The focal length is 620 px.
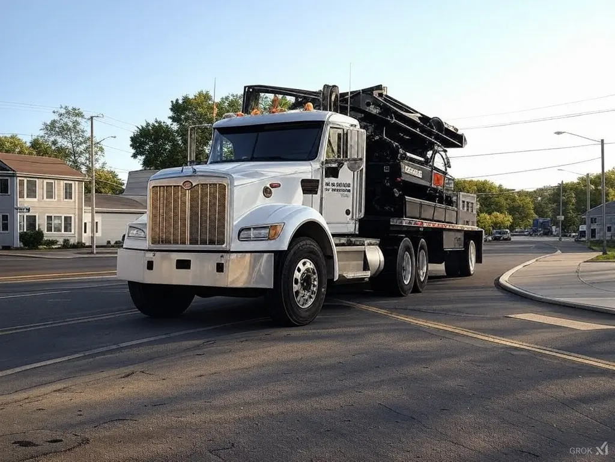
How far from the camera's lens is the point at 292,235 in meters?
8.33

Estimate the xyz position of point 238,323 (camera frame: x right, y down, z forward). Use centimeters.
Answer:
(-99, 132, 889)

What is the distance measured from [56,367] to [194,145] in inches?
232

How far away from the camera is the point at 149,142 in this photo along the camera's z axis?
215ft

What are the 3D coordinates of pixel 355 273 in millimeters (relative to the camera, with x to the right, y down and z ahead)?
(791, 702, 10320)

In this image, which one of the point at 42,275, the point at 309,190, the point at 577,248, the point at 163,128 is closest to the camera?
the point at 309,190

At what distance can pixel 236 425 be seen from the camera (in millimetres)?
4367

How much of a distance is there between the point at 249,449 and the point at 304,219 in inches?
196

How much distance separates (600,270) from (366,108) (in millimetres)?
10949

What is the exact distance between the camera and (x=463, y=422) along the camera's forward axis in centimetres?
448

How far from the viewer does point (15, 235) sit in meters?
47.3

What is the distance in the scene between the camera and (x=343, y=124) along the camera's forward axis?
10.5 metres

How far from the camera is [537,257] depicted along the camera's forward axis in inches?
1167

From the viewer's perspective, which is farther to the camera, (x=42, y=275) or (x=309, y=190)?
(x=42, y=275)

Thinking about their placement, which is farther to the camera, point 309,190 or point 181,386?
point 309,190

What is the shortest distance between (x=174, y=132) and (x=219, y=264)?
5961 cm

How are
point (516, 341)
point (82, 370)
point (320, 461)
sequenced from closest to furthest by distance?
point (320, 461), point (82, 370), point (516, 341)

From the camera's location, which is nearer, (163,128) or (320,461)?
(320,461)

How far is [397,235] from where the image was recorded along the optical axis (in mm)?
12352

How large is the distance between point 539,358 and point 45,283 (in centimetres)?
1255

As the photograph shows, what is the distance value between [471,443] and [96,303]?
866 centimetres

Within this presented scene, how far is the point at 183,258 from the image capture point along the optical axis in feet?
27.1

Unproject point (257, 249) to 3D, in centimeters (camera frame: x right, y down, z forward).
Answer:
(-65, 24, 812)
